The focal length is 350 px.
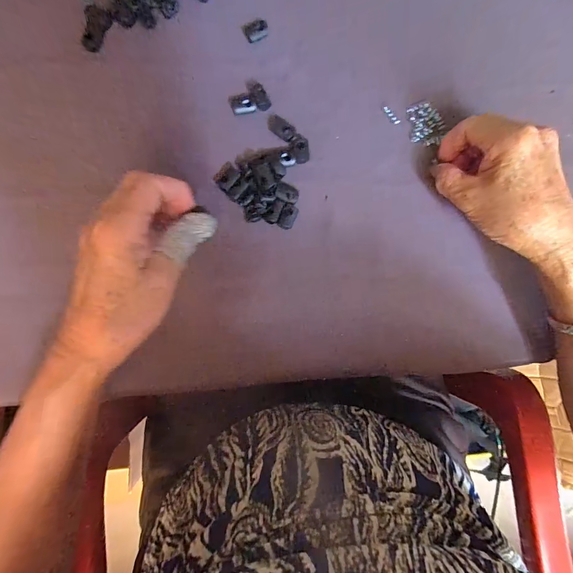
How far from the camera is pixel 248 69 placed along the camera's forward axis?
12.32 inches

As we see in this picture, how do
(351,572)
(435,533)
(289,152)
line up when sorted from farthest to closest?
1. (289,152)
2. (435,533)
3. (351,572)

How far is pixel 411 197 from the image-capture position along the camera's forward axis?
12.51 inches

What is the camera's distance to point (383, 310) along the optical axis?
32.3 centimetres

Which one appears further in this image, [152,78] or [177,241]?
[152,78]

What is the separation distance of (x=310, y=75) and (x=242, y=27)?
0.074 metres

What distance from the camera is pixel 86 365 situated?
21.1cm

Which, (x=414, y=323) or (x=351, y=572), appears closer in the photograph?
(x=351, y=572)

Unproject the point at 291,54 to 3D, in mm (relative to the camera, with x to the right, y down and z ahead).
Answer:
(5, -213, 319)

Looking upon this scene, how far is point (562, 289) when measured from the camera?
250 mm

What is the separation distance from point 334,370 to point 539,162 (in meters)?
0.221

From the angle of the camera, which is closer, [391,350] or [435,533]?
[435,533]

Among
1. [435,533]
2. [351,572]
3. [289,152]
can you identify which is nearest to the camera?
[351,572]

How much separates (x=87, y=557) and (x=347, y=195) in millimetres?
374

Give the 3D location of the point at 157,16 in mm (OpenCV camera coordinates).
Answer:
(-115, -240, 311)

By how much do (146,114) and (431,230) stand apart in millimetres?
270

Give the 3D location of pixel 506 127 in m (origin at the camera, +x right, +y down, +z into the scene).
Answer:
(0.158, -0.114, 0.251)

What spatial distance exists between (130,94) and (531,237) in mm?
336

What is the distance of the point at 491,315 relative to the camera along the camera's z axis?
1.054ft

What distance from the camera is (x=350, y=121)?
319 mm

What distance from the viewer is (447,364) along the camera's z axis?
12.78 inches

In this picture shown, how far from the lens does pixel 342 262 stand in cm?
31.6

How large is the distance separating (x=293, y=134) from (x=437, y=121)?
0.135 m
